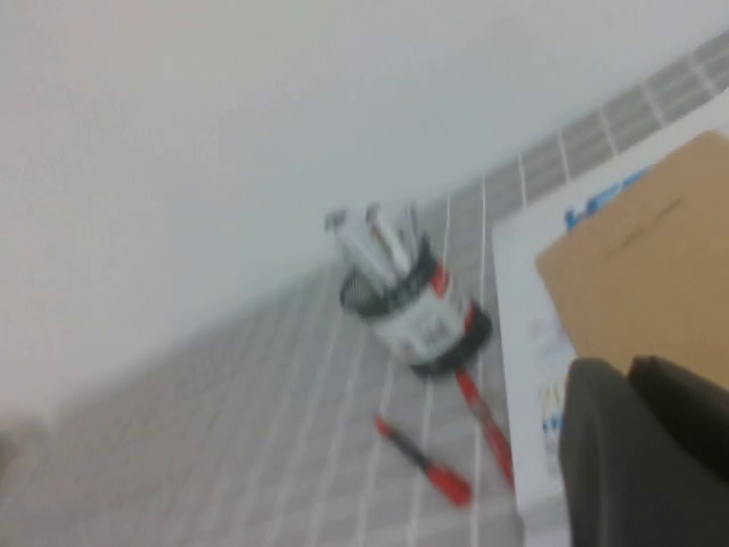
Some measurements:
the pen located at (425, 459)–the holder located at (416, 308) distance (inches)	4
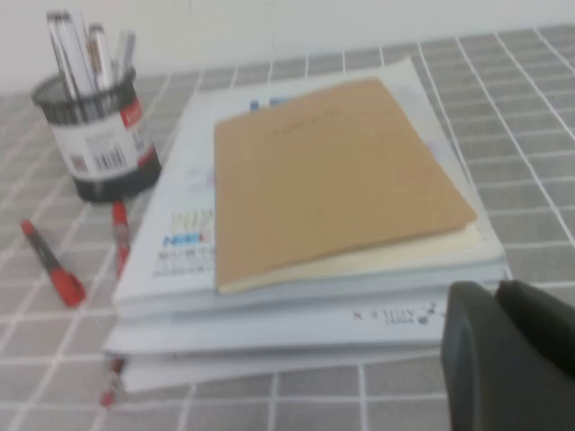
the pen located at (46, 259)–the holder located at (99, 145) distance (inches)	4
